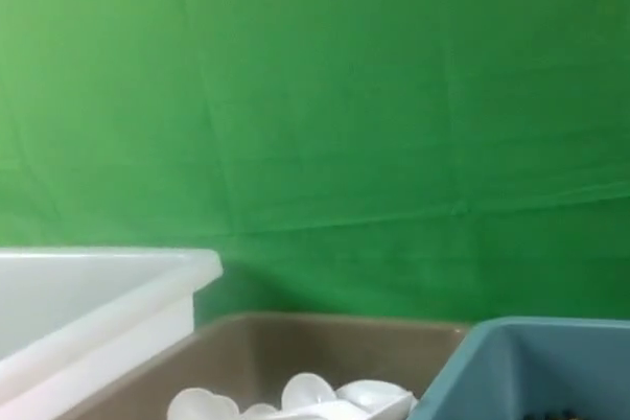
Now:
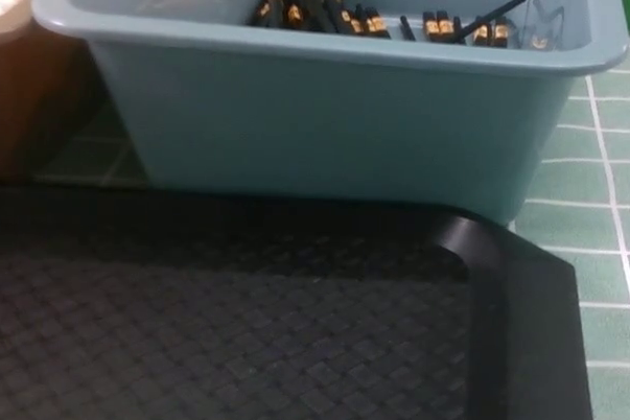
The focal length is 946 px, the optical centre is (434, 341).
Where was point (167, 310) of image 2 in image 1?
out of view
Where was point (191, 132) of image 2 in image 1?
out of view
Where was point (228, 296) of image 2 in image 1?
out of view
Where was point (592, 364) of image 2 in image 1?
out of view
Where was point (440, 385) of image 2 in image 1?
out of view
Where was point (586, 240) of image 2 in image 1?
out of view
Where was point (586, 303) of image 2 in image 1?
out of view
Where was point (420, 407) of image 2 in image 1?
out of view
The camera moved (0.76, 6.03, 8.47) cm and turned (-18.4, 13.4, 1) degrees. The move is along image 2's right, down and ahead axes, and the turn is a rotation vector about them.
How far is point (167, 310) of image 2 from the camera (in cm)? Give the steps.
Match in image 1: out of view, so can't triangulate
Depth by eye ≈ 36.4 cm
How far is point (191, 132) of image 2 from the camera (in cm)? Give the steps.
Match in image 1: out of view, so can't triangulate
Depth by eye ≈ 39.2 cm
